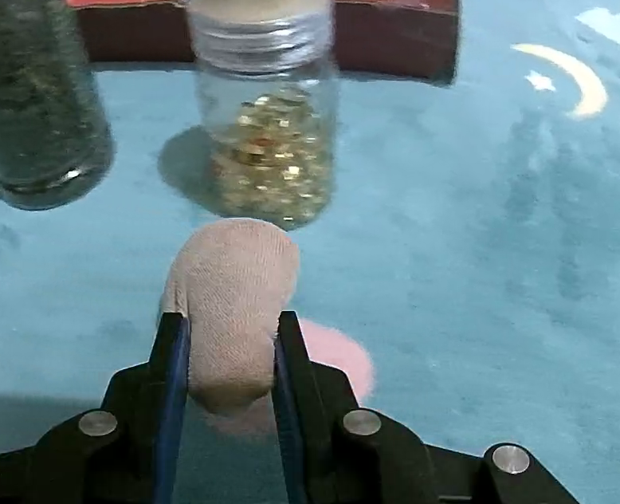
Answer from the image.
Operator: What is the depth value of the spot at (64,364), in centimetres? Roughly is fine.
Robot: Looks like 14 cm.
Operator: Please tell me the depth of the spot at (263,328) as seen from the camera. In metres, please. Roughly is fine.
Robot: Roughly 0.12 m.
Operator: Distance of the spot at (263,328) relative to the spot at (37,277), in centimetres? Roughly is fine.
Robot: Straight line: 9 cm.
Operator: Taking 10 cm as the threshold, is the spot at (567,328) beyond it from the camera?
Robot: Yes
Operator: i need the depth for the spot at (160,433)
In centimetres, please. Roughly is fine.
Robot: The spot at (160,433) sits about 8 cm away.
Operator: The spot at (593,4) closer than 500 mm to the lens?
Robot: Yes
